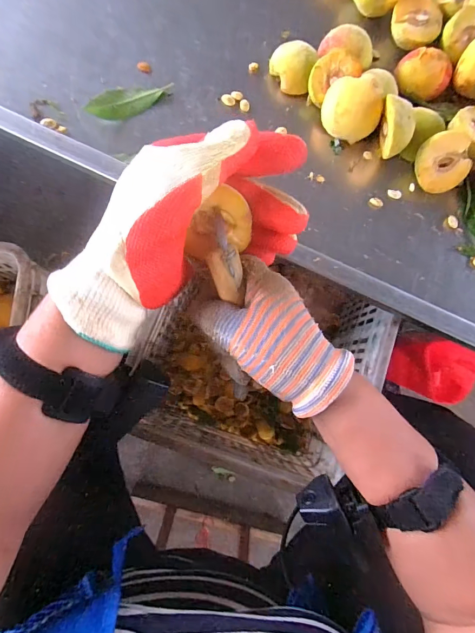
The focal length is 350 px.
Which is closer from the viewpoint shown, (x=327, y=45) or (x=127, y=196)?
(x=127, y=196)

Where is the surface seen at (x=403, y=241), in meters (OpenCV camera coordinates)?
(0.195, -0.088, 0.407)

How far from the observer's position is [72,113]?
399 mm

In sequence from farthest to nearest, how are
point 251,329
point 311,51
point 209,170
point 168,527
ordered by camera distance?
point 168,527
point 311,51
point 251,329
point 209,170

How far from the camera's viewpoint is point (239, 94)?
1.352 ft

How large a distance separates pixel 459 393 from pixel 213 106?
0.55 meters

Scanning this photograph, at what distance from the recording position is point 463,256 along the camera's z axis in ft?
1.33

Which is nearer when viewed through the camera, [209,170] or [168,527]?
[209,170]

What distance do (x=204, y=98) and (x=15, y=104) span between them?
0.21 metres

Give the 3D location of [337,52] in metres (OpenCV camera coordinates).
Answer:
(0.110, -0.290, 0.382)

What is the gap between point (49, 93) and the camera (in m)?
0.40

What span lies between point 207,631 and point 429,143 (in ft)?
1.59

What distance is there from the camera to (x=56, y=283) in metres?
0.22

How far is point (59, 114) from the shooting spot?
39.8 centimetres

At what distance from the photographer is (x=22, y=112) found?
39.1 cm

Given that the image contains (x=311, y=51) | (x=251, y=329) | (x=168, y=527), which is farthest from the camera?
(x=168, y=527)

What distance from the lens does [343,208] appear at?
0.43 meters

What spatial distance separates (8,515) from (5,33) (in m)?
0.52

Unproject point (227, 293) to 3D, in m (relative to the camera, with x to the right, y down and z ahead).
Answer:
(-0.007, -0.017, 0.252)

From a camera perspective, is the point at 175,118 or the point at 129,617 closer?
the point at 129,617

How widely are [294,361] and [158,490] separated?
2.044ft

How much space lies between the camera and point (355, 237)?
41.7 cm

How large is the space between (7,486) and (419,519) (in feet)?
0.88
